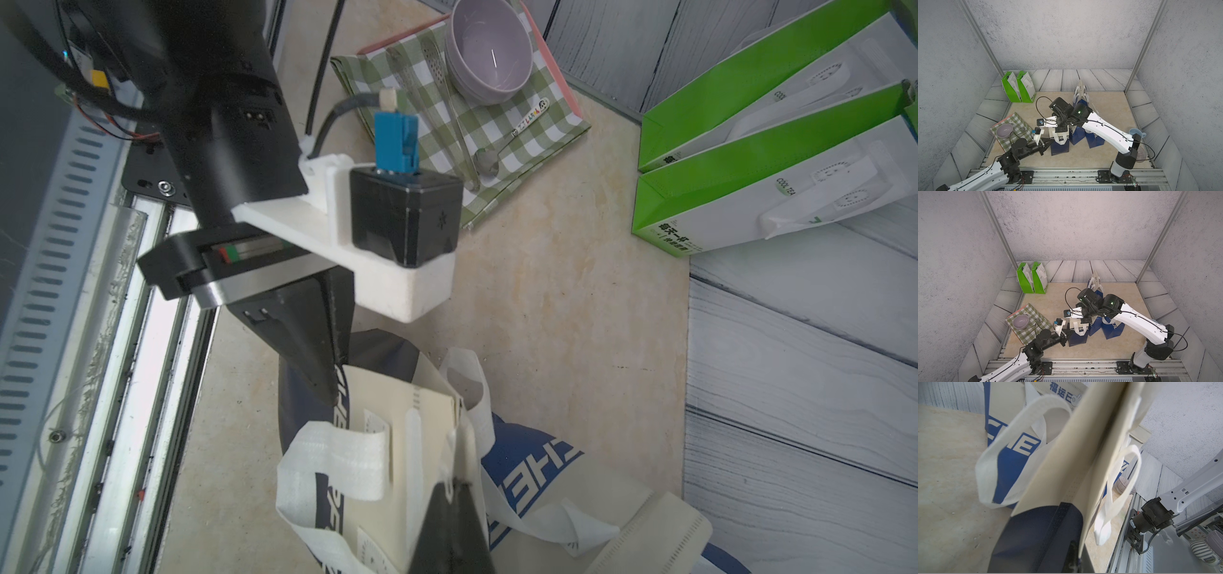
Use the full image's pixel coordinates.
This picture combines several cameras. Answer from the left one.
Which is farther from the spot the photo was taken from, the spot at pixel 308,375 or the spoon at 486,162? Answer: spoon at 486,162
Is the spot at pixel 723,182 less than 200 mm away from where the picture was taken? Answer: no
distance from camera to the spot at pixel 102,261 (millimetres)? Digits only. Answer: 287
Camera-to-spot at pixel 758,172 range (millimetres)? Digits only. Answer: 376
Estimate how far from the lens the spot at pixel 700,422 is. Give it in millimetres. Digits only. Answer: 529
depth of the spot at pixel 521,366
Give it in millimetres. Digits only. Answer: 434
